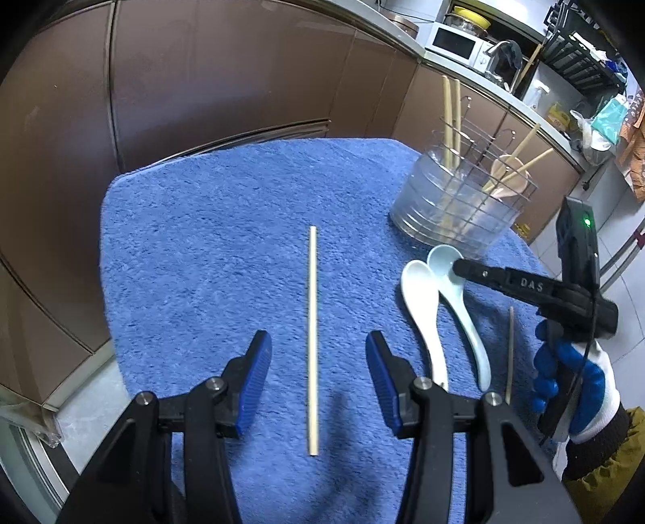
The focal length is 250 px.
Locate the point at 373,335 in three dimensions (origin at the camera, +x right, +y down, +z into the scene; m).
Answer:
(0.025, 0.030, 0.112)

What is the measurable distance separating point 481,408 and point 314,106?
2.214 ft

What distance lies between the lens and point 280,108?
46.1 centimetres

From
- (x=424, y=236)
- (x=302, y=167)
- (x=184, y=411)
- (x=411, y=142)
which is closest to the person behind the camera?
(x=184, y=411)

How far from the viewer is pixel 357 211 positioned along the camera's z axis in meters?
0.280

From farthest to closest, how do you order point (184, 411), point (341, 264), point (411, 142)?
point (411, 142)
point (341, 264)
point (184, 411)

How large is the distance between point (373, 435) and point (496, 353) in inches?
6.40

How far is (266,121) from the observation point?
459mm

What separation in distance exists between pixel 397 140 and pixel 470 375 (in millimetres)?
1200

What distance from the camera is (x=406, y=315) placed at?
0.662ft

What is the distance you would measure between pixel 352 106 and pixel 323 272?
2.326ft

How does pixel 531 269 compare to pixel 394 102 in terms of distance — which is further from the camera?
pixel 394 102

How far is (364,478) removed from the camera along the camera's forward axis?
4.41 inches

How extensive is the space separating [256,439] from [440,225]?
0.251 meters

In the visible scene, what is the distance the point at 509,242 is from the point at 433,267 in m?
0.276

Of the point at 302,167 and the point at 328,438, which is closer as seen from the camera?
the point at 328,438

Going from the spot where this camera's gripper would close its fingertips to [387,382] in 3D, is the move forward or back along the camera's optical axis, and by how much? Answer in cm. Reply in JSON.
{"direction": "back", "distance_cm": 4.9}

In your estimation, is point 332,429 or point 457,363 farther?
point 457,363

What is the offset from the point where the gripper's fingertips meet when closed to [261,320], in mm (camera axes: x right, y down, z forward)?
(-41, 0, 37)

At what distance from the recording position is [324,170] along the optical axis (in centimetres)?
32.4

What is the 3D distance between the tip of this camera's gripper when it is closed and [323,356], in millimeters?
40

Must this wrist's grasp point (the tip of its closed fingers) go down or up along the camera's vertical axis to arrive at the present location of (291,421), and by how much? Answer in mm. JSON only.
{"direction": "down", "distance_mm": 56}

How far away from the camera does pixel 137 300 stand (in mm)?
147

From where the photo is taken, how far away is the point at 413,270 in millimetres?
214

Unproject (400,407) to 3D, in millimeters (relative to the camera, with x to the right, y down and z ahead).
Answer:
(26, 44, 68)

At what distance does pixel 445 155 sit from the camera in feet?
0.632

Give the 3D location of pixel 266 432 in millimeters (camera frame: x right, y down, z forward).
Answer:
(-31, 94, 120)
